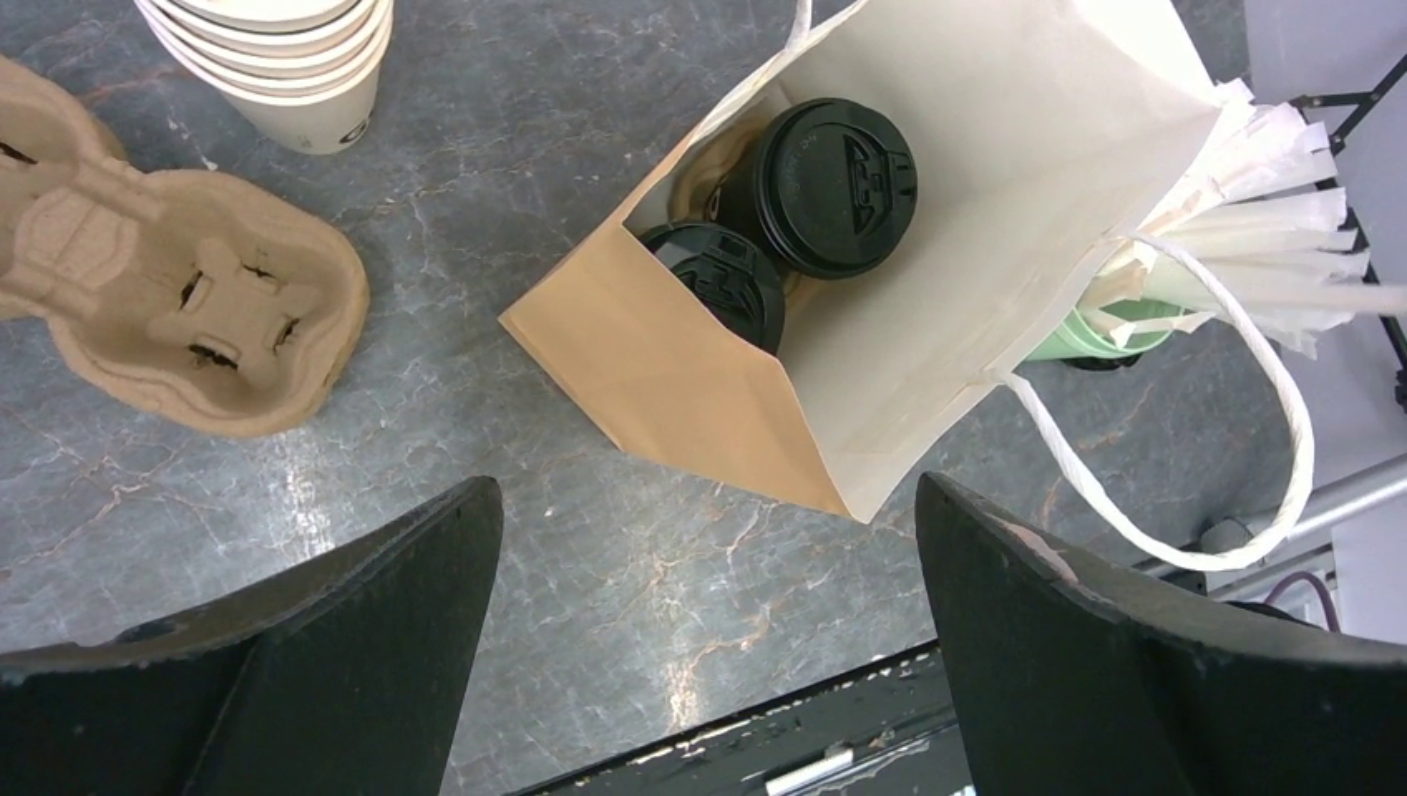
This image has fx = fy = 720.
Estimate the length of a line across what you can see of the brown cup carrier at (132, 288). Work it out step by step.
Physical size ≈ 9.6 cm
Edges: (87, 379), (193, 170)
Apparent size = √((193 - 87)² + (379 - 170)²) = 234 px
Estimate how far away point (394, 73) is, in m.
0.401
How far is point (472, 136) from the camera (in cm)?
41.7
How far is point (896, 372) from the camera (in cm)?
27.7
